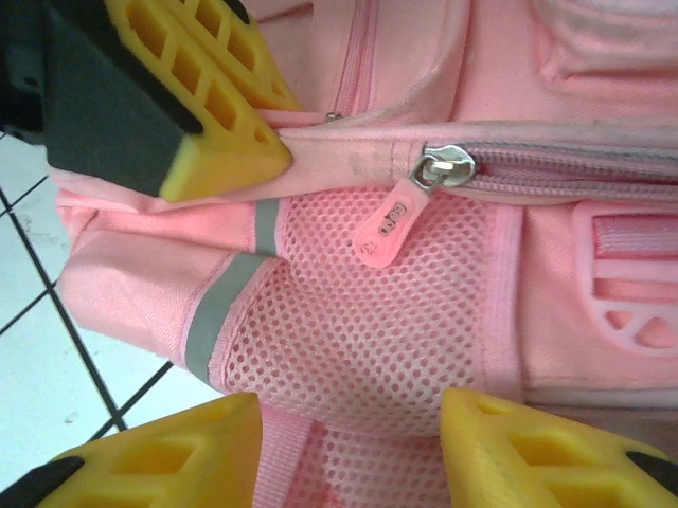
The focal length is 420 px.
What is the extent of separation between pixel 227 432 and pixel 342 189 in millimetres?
84

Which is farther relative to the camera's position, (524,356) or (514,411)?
(524,356)

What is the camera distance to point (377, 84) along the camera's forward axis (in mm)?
144

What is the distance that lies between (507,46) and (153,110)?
104mm

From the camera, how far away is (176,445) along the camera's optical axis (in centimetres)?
7.1

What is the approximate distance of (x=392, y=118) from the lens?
0.117 meters

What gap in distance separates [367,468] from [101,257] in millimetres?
119

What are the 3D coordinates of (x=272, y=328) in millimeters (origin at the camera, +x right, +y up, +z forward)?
(-19, -20, 121)

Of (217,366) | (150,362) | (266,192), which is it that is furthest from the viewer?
(150,362)

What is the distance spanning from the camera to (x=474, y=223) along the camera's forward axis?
4.58 inches

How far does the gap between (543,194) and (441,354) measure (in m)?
0.047

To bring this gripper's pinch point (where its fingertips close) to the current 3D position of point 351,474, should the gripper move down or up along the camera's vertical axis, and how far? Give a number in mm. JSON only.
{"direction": "down", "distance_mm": 23}

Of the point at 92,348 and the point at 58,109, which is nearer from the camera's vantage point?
the point at 58,109

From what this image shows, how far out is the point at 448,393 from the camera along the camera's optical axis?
3.40 inches

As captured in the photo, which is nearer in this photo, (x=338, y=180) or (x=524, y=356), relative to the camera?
(x=524, y=356)

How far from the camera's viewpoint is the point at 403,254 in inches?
4.79

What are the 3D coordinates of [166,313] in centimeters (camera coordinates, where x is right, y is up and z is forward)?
(-5.4, -1.7, 13.2)

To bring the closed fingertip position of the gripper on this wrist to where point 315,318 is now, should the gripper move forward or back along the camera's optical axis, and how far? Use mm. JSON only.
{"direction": "forward", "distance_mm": 29}

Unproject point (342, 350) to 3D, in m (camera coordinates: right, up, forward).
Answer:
(0.001, -0.026, 0.116)

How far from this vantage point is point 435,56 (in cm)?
12.8

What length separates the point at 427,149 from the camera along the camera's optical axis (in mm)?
107

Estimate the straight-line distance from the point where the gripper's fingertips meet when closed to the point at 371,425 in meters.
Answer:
0.019

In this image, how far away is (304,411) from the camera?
11.4cm

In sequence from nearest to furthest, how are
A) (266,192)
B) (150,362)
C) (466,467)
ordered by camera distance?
(466,467) < (266,192) < (150,362)

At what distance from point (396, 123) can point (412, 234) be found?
32mm

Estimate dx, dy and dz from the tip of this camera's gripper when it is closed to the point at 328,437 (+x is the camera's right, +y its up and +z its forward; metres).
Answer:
(-0.005, -0.016, 0.023)

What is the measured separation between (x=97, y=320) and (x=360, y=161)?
110mm
